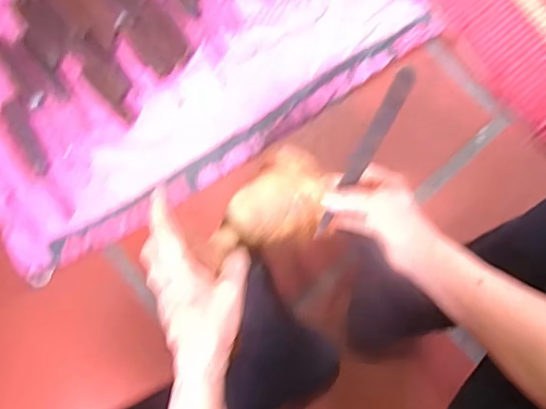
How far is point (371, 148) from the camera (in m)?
0.55
